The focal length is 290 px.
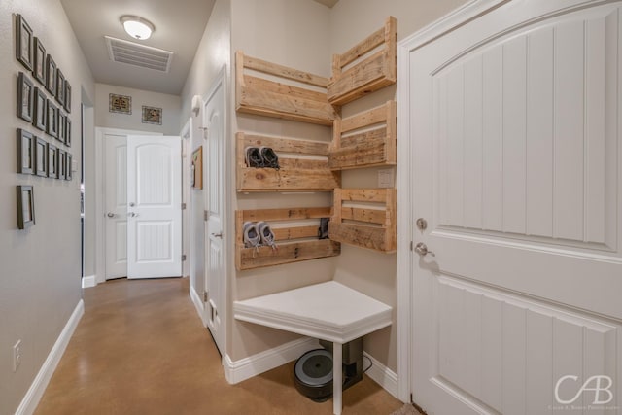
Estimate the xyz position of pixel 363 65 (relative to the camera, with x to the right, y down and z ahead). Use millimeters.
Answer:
(317, -850, 1735)

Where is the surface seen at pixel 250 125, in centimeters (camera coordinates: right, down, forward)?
(-39, -52, 186)

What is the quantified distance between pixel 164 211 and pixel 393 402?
11.8 ft

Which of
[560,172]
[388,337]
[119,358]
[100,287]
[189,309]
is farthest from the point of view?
[100,287]

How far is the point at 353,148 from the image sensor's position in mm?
1824

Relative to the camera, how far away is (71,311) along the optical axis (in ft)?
8.07

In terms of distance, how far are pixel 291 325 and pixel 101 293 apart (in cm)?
296

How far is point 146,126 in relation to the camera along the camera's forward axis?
4.12 metres

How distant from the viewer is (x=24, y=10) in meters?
1.58

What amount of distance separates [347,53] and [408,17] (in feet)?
1.57

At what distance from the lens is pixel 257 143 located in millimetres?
1836

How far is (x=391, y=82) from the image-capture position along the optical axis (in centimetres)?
164

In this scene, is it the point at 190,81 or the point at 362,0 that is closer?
the point at 362,0

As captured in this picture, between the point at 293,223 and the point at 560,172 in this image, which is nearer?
the point at 560,172

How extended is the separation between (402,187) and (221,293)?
142 cm

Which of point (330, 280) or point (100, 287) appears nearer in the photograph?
point (330, 280)

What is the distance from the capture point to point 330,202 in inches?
87.4

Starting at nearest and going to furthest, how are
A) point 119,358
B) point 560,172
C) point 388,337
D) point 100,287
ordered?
point 560,172 < point 388,337 < point 119,358 < point 100,287

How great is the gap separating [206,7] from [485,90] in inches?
85.0

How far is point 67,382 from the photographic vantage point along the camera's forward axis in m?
1.82

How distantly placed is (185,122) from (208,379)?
308cm

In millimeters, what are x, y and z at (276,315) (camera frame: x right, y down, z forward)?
(-202, 630, 1693)

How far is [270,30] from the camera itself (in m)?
1.92
